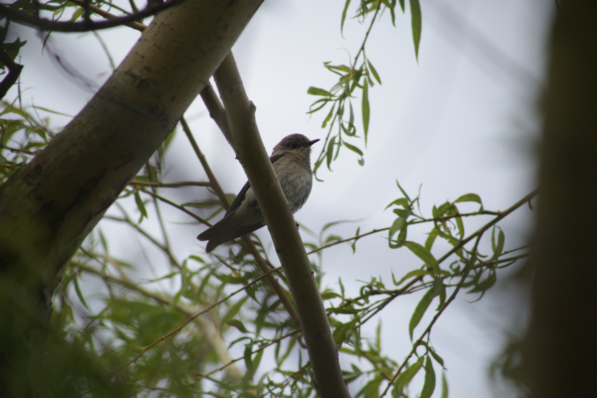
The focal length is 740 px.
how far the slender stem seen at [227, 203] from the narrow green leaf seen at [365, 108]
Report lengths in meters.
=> Around 0.124 m.
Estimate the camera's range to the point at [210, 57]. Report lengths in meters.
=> Around 0.383 m.
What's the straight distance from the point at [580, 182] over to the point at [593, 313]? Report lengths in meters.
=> Around 0.053 m.
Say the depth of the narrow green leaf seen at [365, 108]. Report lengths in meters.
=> Around 0.546 m.
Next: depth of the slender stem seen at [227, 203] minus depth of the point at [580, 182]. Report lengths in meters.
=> Around 0.248 m.
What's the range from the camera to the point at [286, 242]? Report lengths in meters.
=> Around 0.460 m.
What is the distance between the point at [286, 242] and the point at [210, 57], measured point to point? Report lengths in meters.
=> Around 0.132 m.
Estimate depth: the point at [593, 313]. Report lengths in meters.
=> Around 0.296 m.
